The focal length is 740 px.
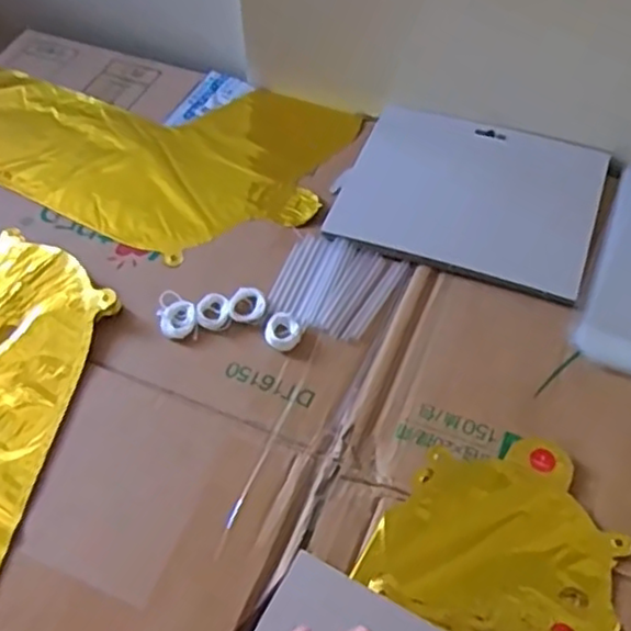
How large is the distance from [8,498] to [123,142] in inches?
13.10

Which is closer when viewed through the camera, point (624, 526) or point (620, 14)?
point (624, 526)

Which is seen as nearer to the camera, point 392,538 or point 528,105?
point 392,538

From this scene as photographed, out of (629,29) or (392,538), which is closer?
(392,538)

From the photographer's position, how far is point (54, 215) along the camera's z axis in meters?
0.60

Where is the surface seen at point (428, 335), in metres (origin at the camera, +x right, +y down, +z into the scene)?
(0.079, 0.014, 0.528)

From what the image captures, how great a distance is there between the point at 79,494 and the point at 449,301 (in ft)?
0.94

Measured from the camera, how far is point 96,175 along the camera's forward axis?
24.76 inches

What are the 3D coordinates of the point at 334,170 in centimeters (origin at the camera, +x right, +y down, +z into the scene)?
(1.5, -12.3, 63.6)

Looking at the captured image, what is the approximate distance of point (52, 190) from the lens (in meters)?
0.62

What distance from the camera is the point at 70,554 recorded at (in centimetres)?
43.5

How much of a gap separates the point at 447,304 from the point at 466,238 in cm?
13.4

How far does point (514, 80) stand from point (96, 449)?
19.12 inches

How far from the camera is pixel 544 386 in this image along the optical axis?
0.50m

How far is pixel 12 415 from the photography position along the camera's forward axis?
49.2 cm

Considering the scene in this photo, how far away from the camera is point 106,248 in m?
0.58

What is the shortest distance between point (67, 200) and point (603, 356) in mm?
431

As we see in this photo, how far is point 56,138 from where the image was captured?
66.3cm

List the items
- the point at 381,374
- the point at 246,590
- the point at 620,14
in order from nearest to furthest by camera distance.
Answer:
the point at 246,590, the point at 381,374, the point at 620,14

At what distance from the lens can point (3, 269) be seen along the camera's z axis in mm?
546

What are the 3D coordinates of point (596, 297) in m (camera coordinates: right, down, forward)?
(0.200, -0.012, 0.541)

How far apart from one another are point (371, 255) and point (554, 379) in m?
0.16

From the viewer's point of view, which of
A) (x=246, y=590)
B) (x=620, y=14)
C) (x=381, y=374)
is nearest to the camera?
(x=246, y=590)
